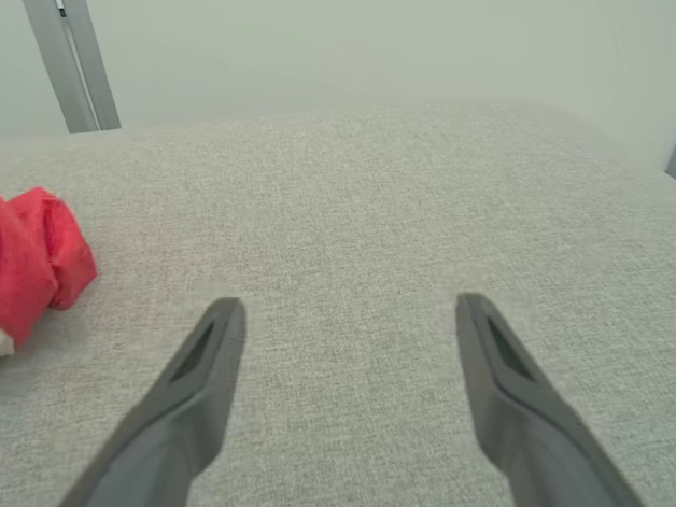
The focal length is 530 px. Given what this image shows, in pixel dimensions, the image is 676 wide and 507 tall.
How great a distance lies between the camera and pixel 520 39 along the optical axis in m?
0.805

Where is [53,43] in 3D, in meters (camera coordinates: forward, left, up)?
(0.696, 0.375, 0.277)

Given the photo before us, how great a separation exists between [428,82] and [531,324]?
643mm

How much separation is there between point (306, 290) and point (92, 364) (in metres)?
0.104

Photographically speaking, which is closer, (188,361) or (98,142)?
(188,361)

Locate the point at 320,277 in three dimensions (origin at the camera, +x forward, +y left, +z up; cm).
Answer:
(27.5, 0.9, -1.3)

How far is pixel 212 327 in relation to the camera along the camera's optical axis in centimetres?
9.7

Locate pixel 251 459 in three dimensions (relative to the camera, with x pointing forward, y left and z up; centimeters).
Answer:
(19.7, 3.3, -7.8)

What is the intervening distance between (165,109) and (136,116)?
0.044 m

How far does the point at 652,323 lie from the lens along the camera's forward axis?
253 millimetres

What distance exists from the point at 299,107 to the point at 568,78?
1.417ft

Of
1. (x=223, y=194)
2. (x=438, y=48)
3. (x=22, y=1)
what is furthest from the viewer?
(x=438, y=48)

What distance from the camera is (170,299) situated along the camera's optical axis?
261mm

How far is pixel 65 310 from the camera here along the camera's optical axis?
0.833ft

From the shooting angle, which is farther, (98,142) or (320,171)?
(98,142)

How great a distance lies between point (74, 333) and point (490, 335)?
21.2 cm

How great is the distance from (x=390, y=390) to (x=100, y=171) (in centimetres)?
26.9

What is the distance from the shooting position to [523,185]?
0.355m

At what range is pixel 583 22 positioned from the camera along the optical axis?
31.75 inches

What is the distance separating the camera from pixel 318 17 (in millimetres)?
739

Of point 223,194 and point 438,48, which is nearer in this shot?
point 223,194

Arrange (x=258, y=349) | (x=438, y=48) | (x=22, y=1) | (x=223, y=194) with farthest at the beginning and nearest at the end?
(x=438, y=48)
(x=22, y=1)
(x=223, y=194)
(x=258, y=349)

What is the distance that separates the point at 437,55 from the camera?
799 millimetres
